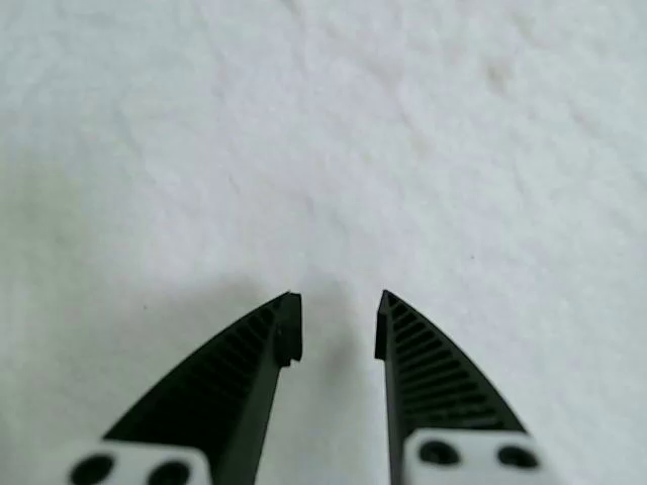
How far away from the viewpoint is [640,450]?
17.6 cm

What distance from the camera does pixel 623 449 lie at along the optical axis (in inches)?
6.91

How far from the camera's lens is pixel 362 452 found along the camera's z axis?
165mm

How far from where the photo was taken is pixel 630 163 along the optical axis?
7.55 inches
